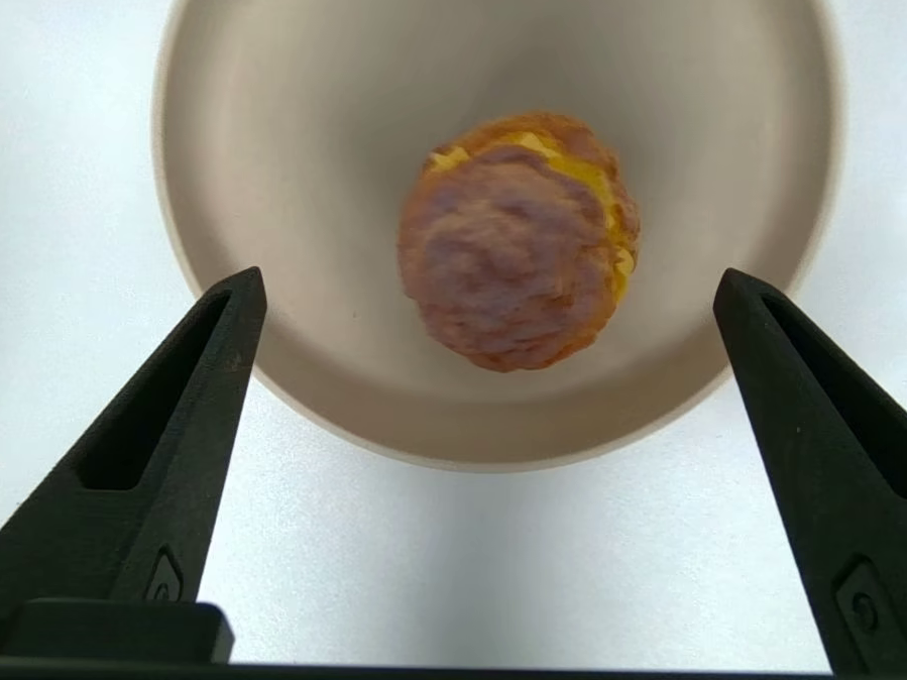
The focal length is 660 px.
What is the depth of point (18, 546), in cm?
7.1
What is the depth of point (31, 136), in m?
0.253
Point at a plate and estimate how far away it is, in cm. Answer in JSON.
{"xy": [264, 106], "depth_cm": 23.8}
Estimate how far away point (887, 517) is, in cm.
7.9
